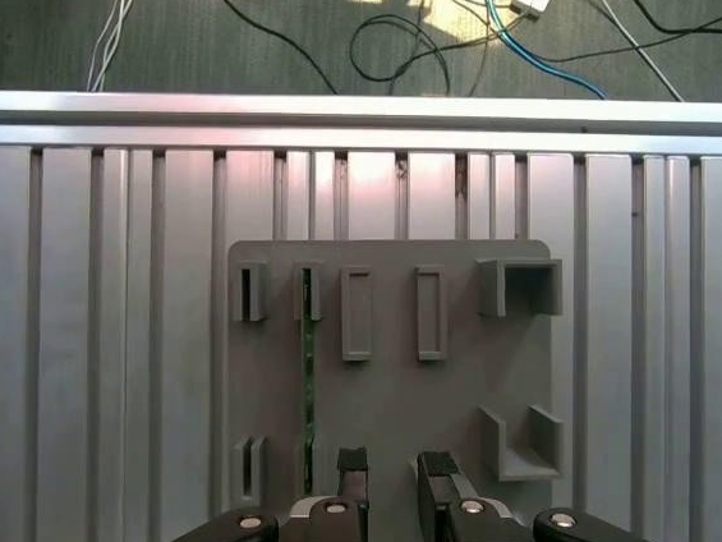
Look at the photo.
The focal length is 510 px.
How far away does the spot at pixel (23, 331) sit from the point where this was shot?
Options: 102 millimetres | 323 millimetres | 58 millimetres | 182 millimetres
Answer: 323 millimetres
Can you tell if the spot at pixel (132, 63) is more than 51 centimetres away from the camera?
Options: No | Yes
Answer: Yes
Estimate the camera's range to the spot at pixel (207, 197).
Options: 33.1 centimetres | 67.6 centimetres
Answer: 33.1 centimetres
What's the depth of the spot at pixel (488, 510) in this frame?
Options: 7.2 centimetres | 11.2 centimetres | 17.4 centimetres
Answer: 11.2 centimetres
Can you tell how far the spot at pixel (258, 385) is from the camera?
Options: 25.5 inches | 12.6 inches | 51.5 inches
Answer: 12.6 inches
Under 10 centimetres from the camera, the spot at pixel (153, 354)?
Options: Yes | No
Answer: No
